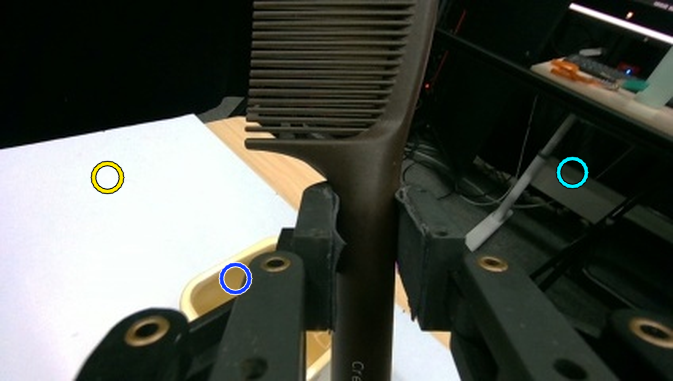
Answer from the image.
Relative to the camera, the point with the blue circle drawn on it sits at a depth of 21.4 centimetres.
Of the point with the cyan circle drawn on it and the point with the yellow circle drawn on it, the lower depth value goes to the point with the yellow circle drawn on it.
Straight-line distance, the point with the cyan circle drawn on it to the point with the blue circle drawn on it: 144.6 centimetres.
